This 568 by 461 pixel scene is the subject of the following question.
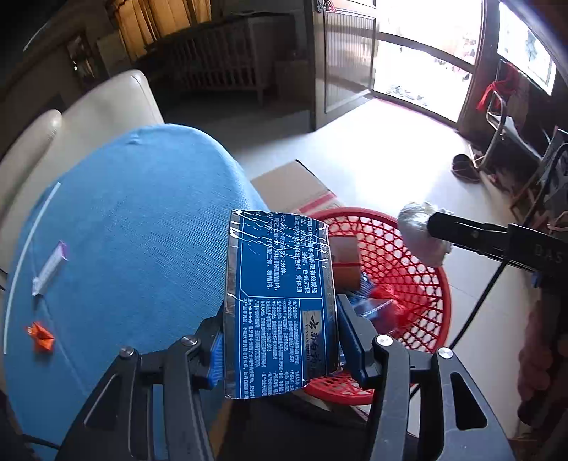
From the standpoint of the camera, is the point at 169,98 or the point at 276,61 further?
the point at 169,98

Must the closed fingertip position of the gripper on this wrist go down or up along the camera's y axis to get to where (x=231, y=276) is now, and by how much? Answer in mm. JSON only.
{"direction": "up", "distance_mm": 21}

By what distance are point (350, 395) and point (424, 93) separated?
2.719m

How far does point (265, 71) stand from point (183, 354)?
192.6 cm

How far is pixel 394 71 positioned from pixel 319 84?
4.805ft

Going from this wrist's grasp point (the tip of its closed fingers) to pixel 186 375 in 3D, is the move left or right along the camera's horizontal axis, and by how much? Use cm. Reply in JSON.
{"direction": "left", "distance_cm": 3.1}

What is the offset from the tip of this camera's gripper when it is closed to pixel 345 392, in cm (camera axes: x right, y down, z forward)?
(6.2, 11.5, 4.6)

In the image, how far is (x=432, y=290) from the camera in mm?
243

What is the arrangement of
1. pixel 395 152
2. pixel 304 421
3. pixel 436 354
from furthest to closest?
1. pixel 395 152
2. pixel 304 421
3. pixel 436 354

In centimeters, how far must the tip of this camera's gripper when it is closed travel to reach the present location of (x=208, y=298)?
8.6

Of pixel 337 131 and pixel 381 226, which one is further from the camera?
pixel 337 131

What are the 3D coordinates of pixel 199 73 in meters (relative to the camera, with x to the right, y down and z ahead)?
(-0.804, -1.626, 1.491)

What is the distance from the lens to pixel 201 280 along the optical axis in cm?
19.2

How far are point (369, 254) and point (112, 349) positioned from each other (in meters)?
0.369

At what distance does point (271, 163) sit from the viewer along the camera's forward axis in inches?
46.91

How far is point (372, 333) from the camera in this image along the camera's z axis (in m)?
0.082

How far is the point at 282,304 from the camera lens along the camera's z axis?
0.096 m

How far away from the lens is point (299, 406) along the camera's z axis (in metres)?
0.176

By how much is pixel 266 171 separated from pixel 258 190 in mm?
742

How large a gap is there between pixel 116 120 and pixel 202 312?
30.74 inches

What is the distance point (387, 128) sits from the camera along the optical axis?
134.9 cm

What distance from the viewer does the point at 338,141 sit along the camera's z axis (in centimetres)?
126.9

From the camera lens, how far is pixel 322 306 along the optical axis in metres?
0.101

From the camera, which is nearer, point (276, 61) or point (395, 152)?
point (395, 152)

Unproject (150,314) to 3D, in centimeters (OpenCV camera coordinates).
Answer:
(-13.0, 7.0, 17.7)

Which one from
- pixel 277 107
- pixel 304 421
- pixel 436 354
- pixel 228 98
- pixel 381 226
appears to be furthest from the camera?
pixel 228 98

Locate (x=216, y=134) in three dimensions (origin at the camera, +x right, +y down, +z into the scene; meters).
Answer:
(-0.508, -0.817, 1.441)
